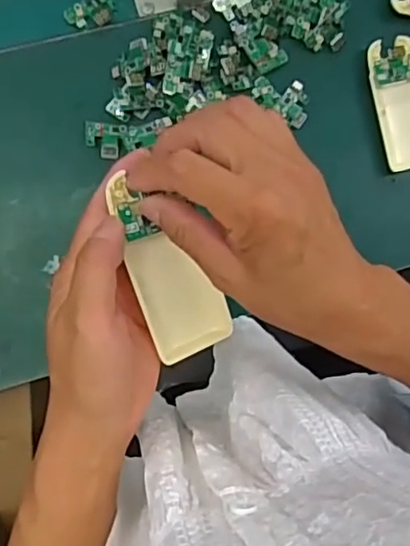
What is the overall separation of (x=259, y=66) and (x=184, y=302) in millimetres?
251

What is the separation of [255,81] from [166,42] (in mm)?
76

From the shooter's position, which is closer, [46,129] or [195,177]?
[195,177]

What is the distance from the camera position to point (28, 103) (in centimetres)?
50.0

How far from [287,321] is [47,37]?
0.34m

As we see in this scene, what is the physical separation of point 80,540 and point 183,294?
0.14 meters

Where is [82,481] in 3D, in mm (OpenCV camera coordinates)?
(-59, 100, 297)

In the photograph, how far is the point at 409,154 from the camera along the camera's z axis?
516 millimetres

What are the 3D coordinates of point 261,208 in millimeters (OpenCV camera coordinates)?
(24, -26, 258)

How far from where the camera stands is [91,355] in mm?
285

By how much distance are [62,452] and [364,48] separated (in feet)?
1.33

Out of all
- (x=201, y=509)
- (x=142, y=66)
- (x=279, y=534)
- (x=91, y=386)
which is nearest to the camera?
(x=279, y=534)

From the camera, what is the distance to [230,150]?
278 millimetres

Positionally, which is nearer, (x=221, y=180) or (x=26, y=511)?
(x=221, y=180)

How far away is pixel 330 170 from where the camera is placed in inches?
20.80

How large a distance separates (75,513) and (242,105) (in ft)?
0.69

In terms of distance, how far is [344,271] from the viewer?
0.28 m

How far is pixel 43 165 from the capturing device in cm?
50.0

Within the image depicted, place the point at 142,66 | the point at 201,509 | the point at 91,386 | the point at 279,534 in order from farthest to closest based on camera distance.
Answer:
the point at 142,66, the point at 91,386, the point at 201,509, the point at 279,534

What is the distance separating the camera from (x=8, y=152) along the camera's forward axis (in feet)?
1.64

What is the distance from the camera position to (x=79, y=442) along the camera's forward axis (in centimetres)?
29.2

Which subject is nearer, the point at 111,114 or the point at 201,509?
the point at 201,509

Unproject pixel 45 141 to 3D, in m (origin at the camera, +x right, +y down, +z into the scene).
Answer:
(-0.124, -0.103, 0.499)
